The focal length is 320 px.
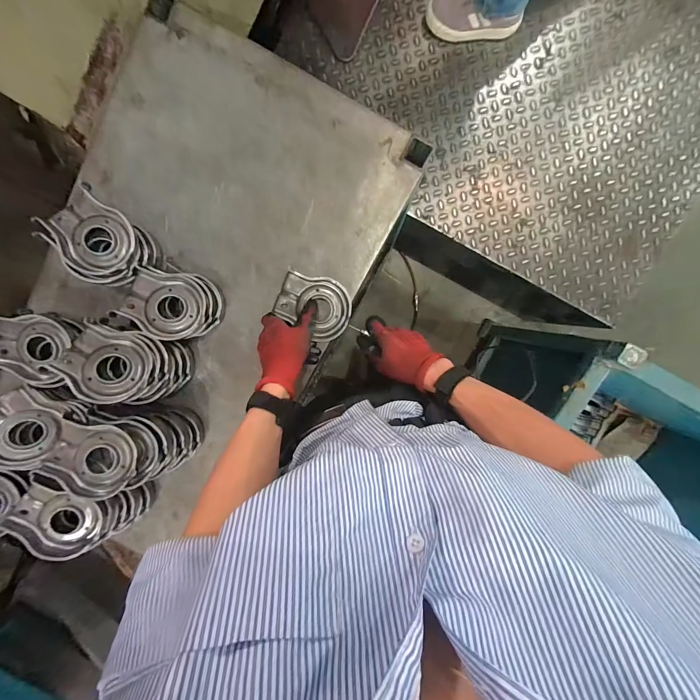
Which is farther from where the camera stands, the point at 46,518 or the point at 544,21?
the point at 544,21

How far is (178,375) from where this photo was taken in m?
0.53

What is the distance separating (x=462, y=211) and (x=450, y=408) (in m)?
0.72

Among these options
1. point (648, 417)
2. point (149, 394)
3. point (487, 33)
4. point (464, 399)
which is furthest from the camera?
point (648, 417)

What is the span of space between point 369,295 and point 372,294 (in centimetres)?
1.3

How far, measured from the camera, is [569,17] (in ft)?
2.78

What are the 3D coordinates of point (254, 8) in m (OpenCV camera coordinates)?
(-0.231, -0.827, 0.765)

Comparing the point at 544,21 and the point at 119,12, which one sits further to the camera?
the point at 544,21

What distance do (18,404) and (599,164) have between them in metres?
1.44

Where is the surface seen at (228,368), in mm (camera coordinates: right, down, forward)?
(-215, 32, 558)

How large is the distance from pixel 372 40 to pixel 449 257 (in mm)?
702

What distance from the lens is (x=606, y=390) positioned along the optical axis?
1150 mm

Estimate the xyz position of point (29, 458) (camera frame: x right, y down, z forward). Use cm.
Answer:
(-49.2, 16.7, 48.5)

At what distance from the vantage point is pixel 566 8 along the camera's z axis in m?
0.85

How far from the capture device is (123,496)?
53.2 centimetres

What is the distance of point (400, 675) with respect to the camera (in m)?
0.13

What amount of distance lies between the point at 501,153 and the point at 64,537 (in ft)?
4.21

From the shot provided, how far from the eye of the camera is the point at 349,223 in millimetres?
515

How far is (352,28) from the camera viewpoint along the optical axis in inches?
33.74

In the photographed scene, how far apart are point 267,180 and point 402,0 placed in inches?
31.54

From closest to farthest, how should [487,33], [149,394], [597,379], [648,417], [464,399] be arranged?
[464,399] < [149,394] < [597,379] < [487,33] < [648,417]

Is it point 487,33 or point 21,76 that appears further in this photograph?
point 487,33

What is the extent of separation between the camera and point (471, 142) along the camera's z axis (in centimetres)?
89.5
